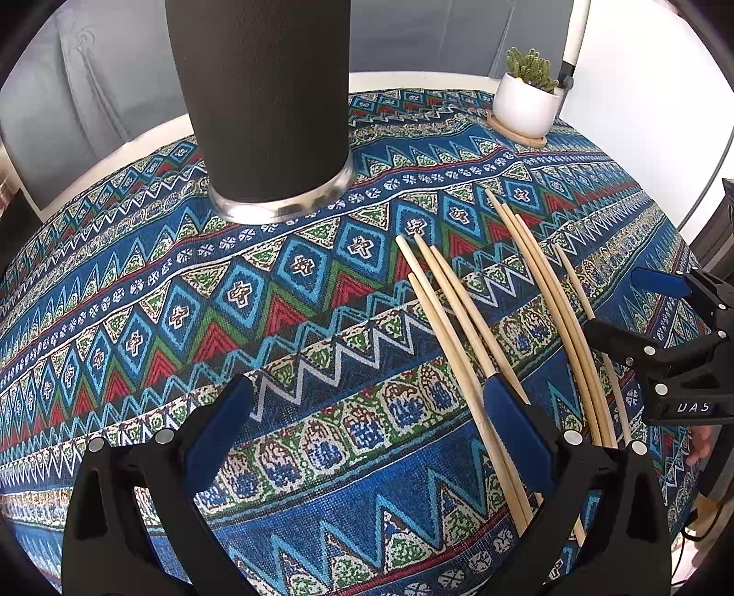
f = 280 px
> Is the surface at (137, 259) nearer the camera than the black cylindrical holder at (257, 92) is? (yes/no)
No.
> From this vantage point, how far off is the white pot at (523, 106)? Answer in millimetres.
Somewhere near 223 mm.
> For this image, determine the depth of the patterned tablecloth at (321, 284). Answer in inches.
I'd say 5.7 in.
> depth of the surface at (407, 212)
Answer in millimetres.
Approximately 174 mm.
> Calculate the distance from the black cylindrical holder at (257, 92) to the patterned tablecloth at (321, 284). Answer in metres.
Just about 0.106 m.
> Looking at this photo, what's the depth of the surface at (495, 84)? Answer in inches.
I'd say 17.0 in.
